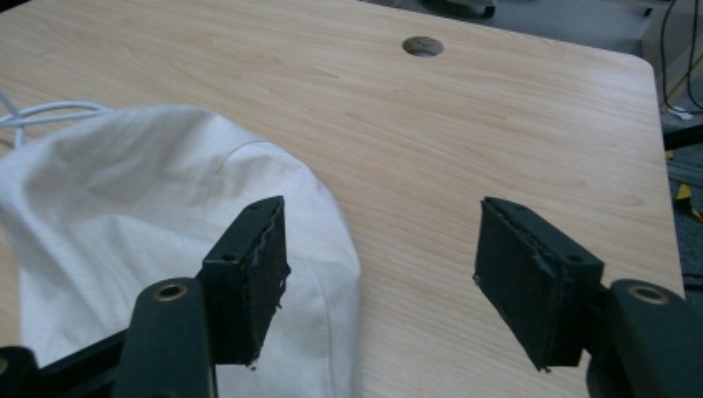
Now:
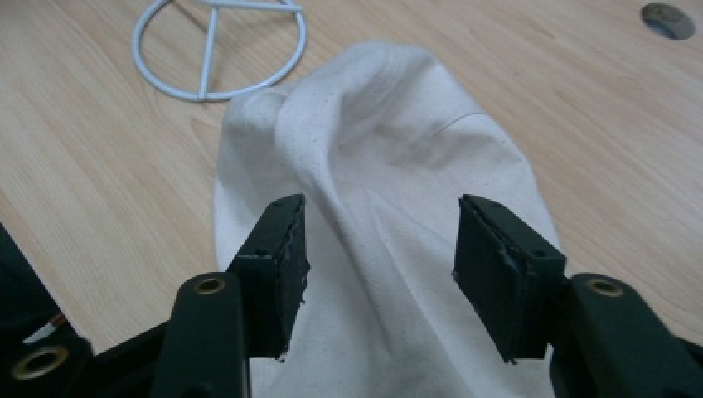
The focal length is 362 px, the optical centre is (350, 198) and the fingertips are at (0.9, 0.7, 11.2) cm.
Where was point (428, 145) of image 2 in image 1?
[217, 178]
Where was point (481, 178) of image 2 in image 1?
[273, 190]
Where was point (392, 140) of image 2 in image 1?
[182, 183]
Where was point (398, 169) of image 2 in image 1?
[200, 208]
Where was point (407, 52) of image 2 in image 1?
[159, 108]
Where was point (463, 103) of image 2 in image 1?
[240, 137]
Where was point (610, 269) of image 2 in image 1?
[412, 232]
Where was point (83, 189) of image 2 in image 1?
out of view
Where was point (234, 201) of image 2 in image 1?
[38, 282]
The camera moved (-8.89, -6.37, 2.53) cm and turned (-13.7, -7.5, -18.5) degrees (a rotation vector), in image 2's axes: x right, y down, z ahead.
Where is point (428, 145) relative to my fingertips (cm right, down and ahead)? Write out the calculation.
In image 1: (217, 178)
Lens distortion: small
With the camera's turn undone = (217, 178) rotated by (13.7, 7.5, 18.5) degrees = (290, 57)
Parallax in x = 290 − 428 = -138 px
Pixels from centre = 290 − 350 = -60 px
Depth = (focal length × move right − pixels from centre × move ahead) ÷ parallax = (362 × (-8.89) − (-60) × 2.53) ÷ (-138) = (-3218.18 − (-151.8)) ÷ (-138) = -3066.38 ÷ (-138) = 22.2 cm
Right of the camera = (x − centre x) × depth ÷ focal length = (428 − 350) × 22.2 ÷ 362 = 4.8 cm
Down from the camera = (y − centre y) × depth ÷ focal length = (145 − 198) × 22.2 ÷ 362 = -3.3 cm
From the fingertips = (right, down, depth) − fingertips = (4.8, -3.3, 22.2) − (0.9, 0.7, 11.2) = (3.9, -4.0, 11.0) cm
Between the fingers? no
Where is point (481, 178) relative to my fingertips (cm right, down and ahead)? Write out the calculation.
In image 1: (273, 190)
Lens distortion: small
With the camera's turn undone = (273, 190) rotated by (13.7, 7.5, 18.5) degrees = (339, 86)
Parallax in x = 339 − 481 = -142 px
Pixels from centre = 339 − 350 = -11 px
Depth = (focal length × move right − pixels from centre × move ahead) ÷ parallax = (362 × (-8.89) − (-11) × 2.53) ÷ (-142) = (-3218.18 − (-27.83)) ÷ (-142) = -3190.35 ÷ (-142) = 22.5 cm
Right of the camera = (x − centre x) × depth ÷ focal length = (481 − 350) × 22.5 ÷ 362 = 8.1 cm
Down from the camera = (y − centre y) × depth ÷ focal length = (178 − 198) × 22.5 ÷ 362 = -1.2 cm
From the fingertips = (right, down, depth) − fingertips = (8.1, -1.2, 22.5) − (0.9, 0.7, 11.2) = (7.2, -1.9, 11.3) cm
Between the fingers? no
